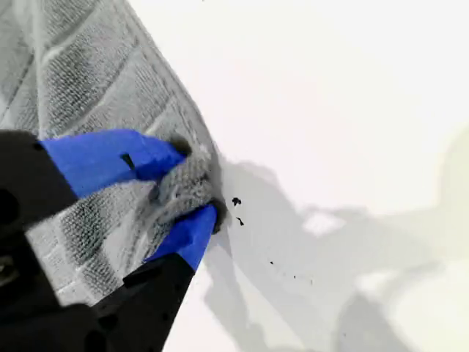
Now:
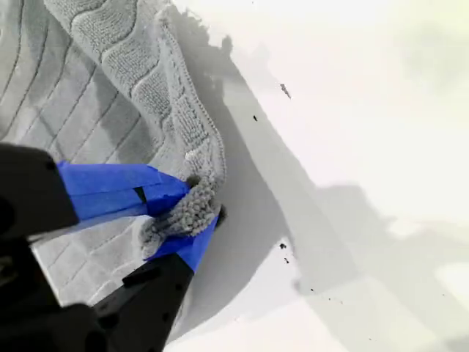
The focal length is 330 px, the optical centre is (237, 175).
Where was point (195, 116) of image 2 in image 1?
moved
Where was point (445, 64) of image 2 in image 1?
out of view
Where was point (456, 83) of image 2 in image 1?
out of view
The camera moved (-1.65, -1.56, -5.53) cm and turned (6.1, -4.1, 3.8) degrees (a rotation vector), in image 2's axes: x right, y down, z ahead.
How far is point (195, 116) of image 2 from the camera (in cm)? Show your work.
Match in image 1: it moved, so can't triangulate
Depth ≈ 13.7 cm
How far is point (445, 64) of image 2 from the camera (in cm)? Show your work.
Match in image 1: out of view, so can't triangulate
Depth ≈ 11.4 cm
